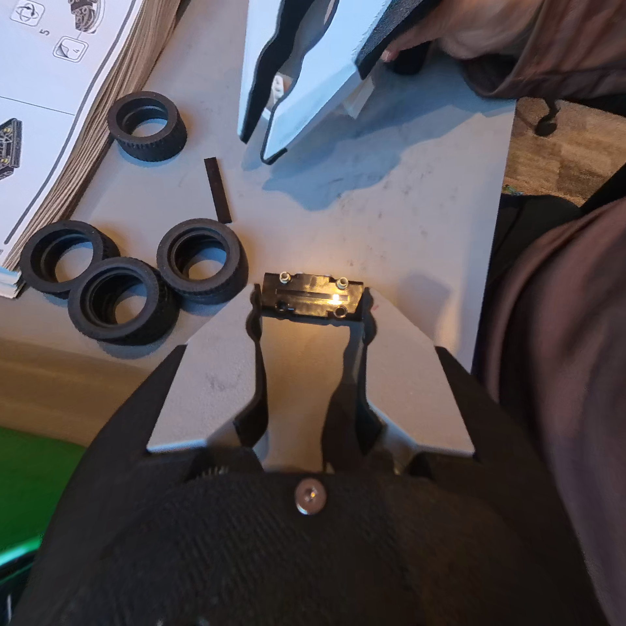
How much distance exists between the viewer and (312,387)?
143mm

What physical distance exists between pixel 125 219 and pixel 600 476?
296mm

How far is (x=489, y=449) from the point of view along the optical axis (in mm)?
61

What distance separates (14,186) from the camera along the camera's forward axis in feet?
0.482

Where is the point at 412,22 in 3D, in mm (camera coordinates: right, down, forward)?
(42, -124, 112)

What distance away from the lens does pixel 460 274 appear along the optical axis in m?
0.163

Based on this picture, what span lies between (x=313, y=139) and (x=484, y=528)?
0.211 metres

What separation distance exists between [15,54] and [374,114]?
22.8 centimetres

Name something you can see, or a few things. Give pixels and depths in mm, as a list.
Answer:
- counter (389, 216): 170 mm
- black brick assembly (311, 300): 146 mm

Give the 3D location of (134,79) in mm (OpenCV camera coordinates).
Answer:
(-121, -158, 178)

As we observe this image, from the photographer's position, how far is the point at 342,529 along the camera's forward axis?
46 millimetres

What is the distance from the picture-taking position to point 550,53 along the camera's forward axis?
185mm

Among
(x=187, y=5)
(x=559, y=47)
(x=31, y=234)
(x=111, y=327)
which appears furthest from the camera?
(x=187, y=5)

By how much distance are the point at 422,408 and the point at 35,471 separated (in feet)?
0.412

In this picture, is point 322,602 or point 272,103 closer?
point 322,602

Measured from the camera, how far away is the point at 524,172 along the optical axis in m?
1.027

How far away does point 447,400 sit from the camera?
0.238 ft

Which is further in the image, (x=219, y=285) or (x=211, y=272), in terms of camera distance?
(x=211, y=272)
